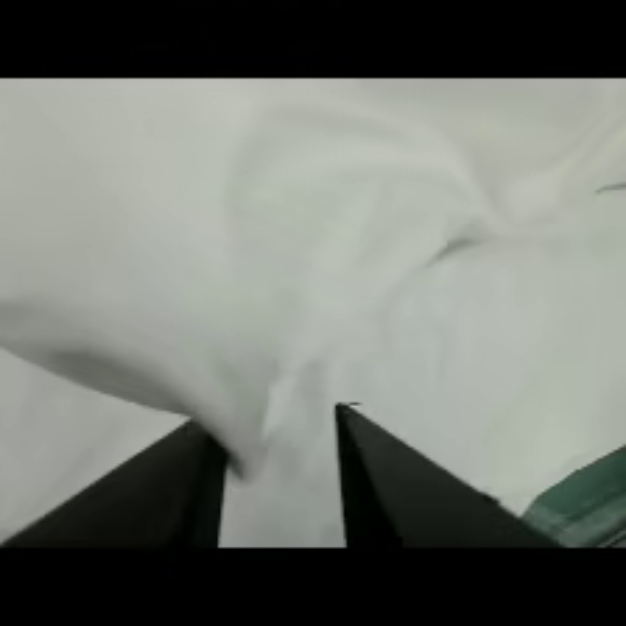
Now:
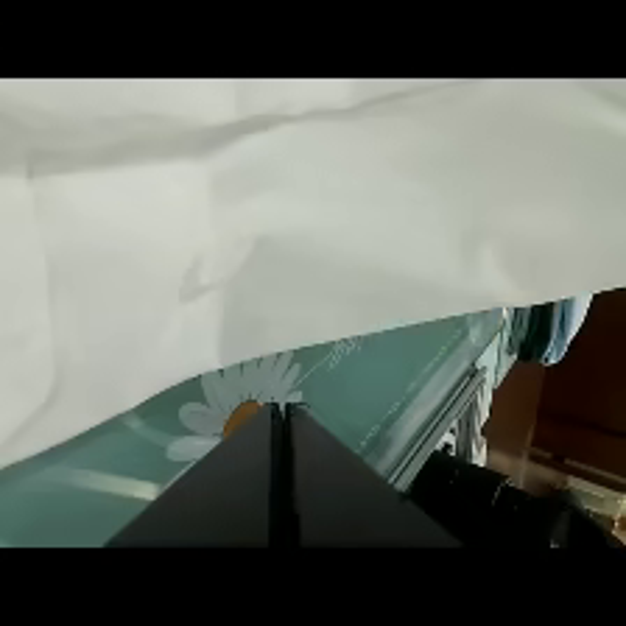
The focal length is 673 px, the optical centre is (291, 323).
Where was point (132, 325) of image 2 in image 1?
[571, 282]
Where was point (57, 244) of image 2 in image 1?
[566, 204]
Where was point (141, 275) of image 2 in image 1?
[592, 246]
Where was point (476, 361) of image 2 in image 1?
out of view
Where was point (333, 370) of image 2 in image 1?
out of view
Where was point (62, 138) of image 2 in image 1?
[602, 130]
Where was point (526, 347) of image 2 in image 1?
out of view
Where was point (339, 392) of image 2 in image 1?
out of view
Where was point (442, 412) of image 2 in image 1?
out of view
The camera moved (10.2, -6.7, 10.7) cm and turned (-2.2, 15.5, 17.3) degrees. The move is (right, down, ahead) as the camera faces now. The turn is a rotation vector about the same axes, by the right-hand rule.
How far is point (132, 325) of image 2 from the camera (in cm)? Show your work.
In image 1: (571, 282)
Lens distortion: small
With the camera's turn undone = (571, 282) rotated by (2.2, -15.5, -17.3) degrees = (352, 210)
Shift in x = 352 - 132 = 220 px
Pixels from centre = 352 - 291 = 61 px
Depth = (focal length * move right - pixels from centre * move ahead) / shift = (673 * 10.2 - 61 * 10.7) / 220 = (6864.6 - 652.7) / 220 = 6211.9 / 220 = 28.2 cm
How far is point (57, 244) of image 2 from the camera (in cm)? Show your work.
In image 1: (566, 204)
Lens distortion: small
With the camera's turn undone = (566, 204) rotated by (2.2, -15.5, -17.3) degrees = (327, 139)
Shift in x = 327 - 57 = 270 px
Pixels from centre = 327 - 291 = 36 px
Depth = (focal length * move right - pixels from centre * move ahead) / shift = (673 * 10.2 - 36 * 10.7) / 270 = (6864.6 - 385.2) / 270 = 6479.4 / 270 = 24.0 cm
